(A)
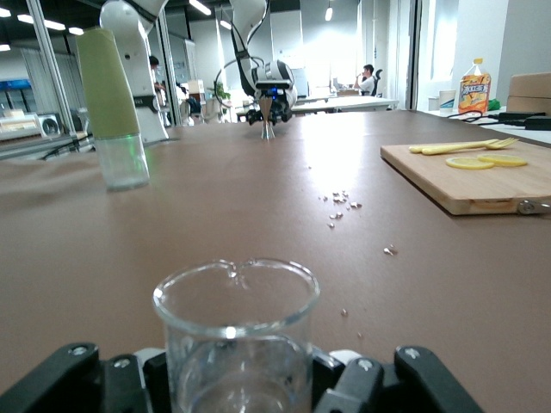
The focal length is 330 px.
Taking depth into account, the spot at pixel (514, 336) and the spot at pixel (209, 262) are 8 in apart.
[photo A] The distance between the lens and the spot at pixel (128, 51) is 36 in.
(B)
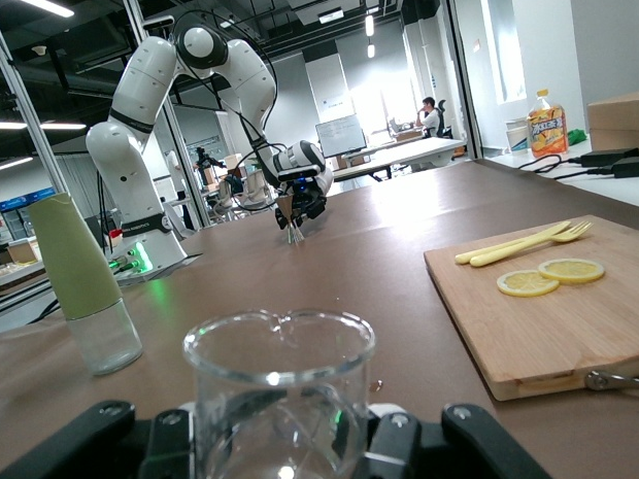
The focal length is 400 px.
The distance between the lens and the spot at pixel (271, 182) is 43 in.
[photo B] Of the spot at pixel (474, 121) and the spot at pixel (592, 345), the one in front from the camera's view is the spot at pixel (592, 345).
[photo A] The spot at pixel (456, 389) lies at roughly 4 in from the camera.
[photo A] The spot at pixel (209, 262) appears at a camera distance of 11 in.
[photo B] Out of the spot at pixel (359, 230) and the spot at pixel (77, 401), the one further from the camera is the spot at pixel (359, 230).
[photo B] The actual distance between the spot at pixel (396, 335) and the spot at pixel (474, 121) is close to 51 in.
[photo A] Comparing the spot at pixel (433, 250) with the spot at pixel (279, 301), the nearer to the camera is the spot at pixel (279, 301).
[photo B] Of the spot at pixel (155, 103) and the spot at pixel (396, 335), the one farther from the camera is the spot at pixel (155, 103).
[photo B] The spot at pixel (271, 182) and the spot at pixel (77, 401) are 29 in apart.
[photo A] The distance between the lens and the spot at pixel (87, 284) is 10 in.
